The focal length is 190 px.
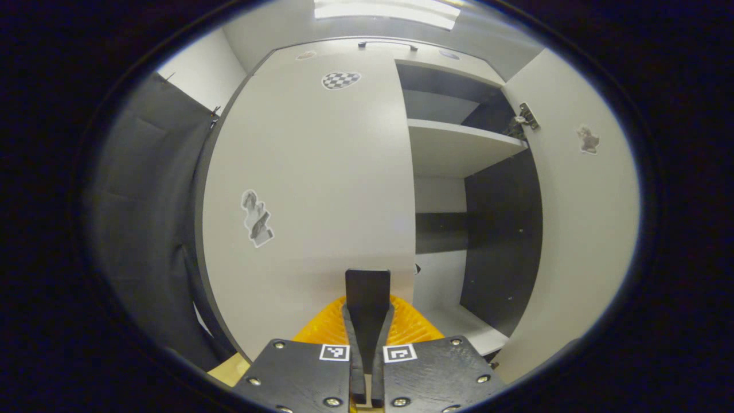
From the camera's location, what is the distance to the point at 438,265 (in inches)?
16.14

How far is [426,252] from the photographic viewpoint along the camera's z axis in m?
0.414

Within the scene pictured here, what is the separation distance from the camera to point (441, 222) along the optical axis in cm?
41.4

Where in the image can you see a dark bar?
(362, 45)

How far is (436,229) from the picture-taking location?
16.30 inches

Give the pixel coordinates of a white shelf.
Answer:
(452, 149)

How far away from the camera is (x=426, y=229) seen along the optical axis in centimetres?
41.3

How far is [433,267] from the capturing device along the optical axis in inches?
16.13
